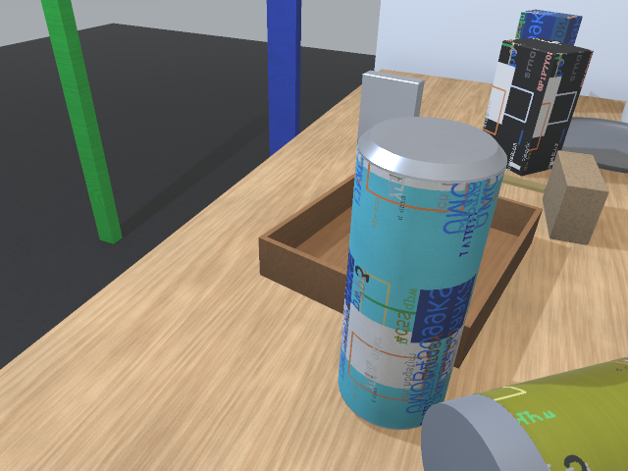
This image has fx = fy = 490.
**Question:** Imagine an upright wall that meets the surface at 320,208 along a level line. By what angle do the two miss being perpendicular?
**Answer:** around 89 degrees

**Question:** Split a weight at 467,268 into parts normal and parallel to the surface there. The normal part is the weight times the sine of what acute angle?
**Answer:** around 0 degrees

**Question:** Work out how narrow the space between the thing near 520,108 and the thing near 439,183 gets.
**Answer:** around 27.3 cm

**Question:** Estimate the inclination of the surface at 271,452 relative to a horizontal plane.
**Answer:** around 0 degrees

